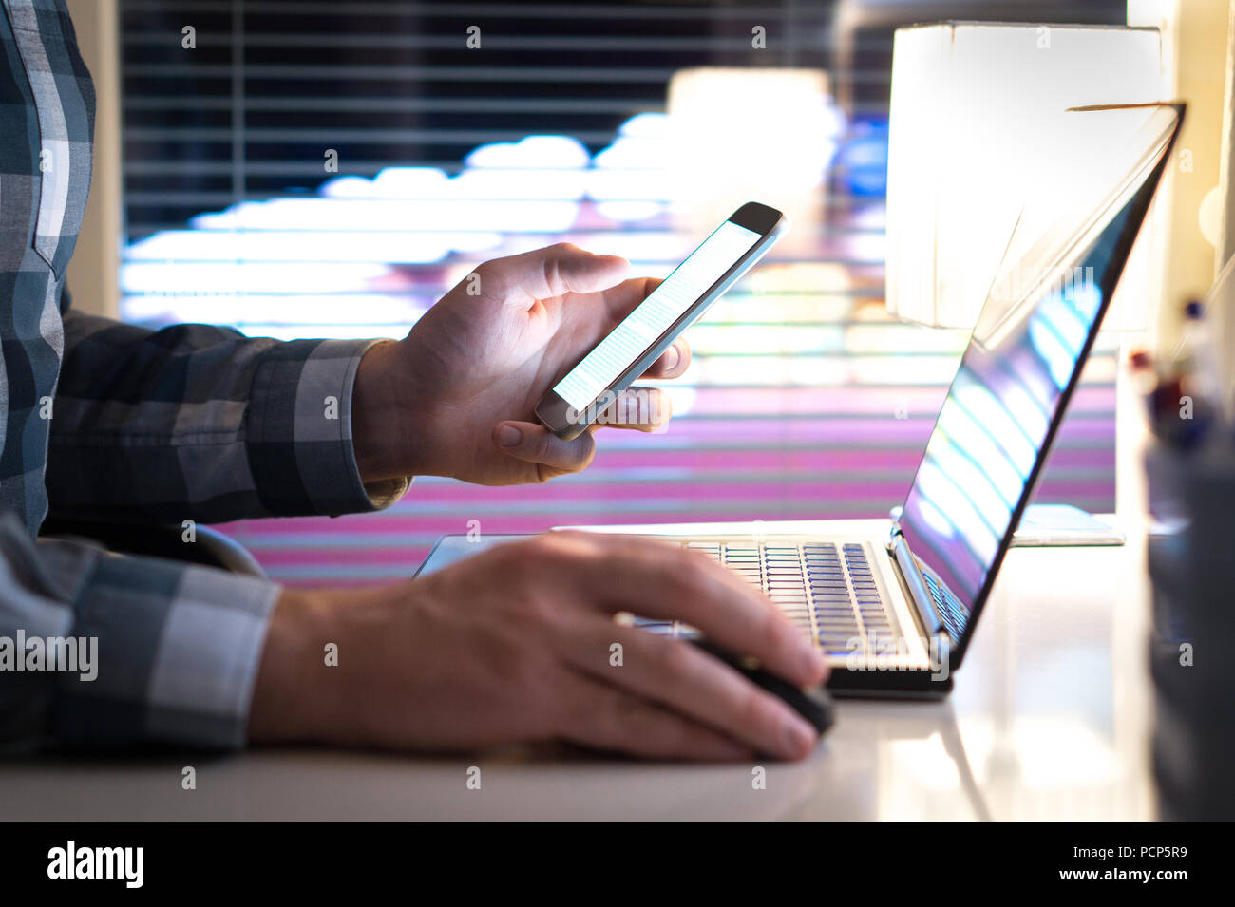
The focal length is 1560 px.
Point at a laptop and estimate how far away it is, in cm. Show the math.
Position in the image: (974, 437)
Edges: (819, 647), (1184, 110)
Size in pixels = sqrt((1184 - 819)^2 + (647 - 110)^2) = 649 px
Physical size: about 27.4 cm
Depth = focal length * physical size / size in pixels = 1560 * 27.4 / 649 = 65.9 cm
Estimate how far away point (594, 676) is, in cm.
54.8
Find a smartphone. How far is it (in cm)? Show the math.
Position in the image: (659, 320)
Edges: (546, 425), (773, 209)
Size in pixels = sqrt((773 - 546)^2 + (425 - 209)^2) = 313 px
Physical size: about 16.7 cm
Depth = focal length * physical size / size in pixels = 1560 * 16.7 / 313 = 83.2 cm
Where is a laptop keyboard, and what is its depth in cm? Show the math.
Position in the image: (806, 589)
Edges: (687, 547), (887, 606)
Size in pixels = sqrt((887 - 687)^2 + (606 - 547)^2) = 209 px
Physical size: about 9.5 cm
Depth = focal length * physical size / size in pixels = 1560 * 9.5 / 209 = 70.9 cm
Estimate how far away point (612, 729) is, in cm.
55.2
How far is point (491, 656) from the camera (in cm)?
54.2
